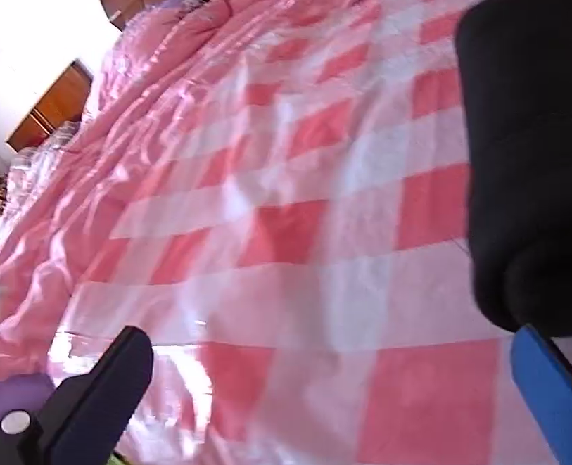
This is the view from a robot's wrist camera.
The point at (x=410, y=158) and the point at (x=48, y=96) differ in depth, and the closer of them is the point at (x=410, y=158).
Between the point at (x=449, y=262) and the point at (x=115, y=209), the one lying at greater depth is the point at (x=115, y=209).
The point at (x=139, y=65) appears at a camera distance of 1443 mm.
